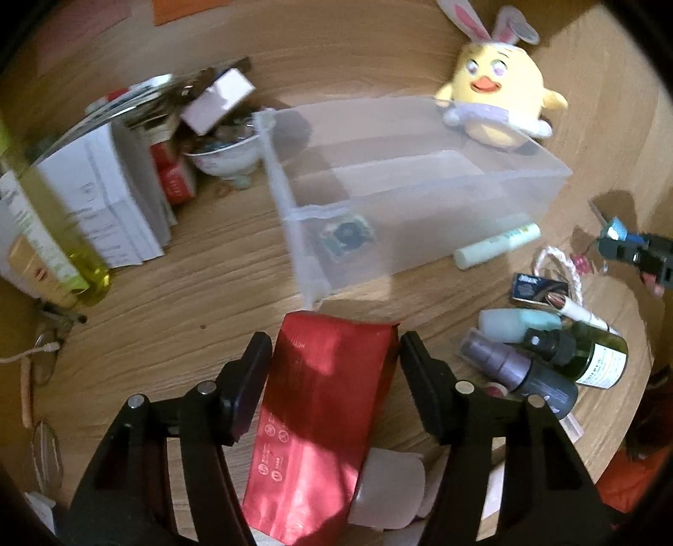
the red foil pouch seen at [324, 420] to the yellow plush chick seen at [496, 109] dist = 37 cm
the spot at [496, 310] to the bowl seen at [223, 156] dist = 26 cm
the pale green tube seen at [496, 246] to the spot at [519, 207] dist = 4 cm
